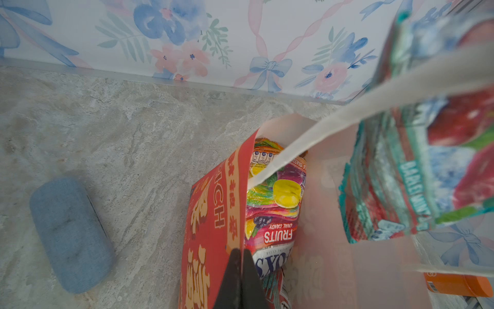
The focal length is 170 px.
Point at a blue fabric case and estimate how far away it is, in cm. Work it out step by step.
Location: (76, 241)
Endpoints: (46, 183), (96, 284)
Size in pixels = √((96 − 46)² + (284 − 183)²) = 113 px
Physical size ≈ 15.7 cm
Depth = focal length × physical size / size in pixels = 170 × 15.7 / 113 = 23.6 cm
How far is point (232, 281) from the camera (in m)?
0.070
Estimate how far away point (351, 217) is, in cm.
10.4
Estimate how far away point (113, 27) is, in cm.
36.0
